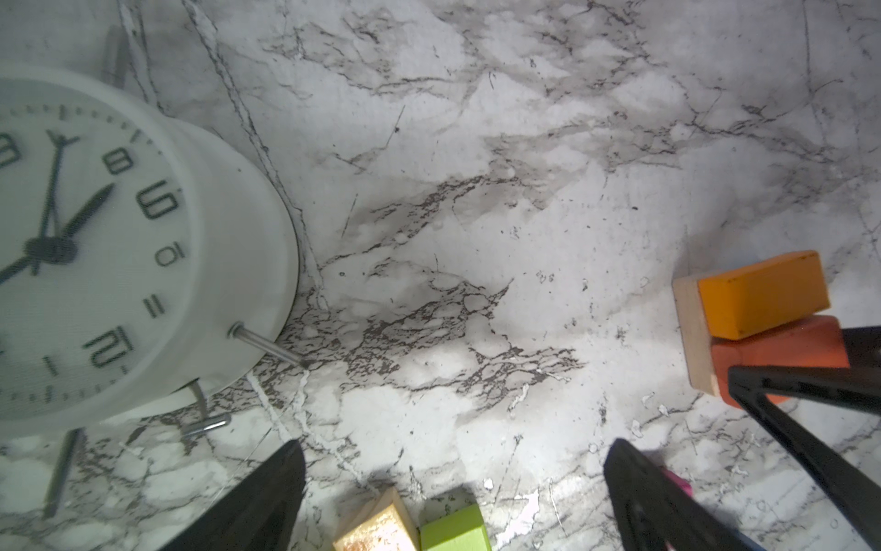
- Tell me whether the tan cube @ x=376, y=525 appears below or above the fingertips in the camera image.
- In the camera image, the tan cube @ x=376, y=525 is below the fingertips.
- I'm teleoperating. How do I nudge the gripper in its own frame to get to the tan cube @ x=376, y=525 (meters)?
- Shift 0.033 m left, 0.062 m down and 0.015 m forward.
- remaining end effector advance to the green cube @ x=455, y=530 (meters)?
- 0.018 m forward.
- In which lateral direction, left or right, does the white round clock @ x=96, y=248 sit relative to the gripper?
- Hmm, left.
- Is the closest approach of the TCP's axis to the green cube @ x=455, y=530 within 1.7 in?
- no
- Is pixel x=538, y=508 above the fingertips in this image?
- No.
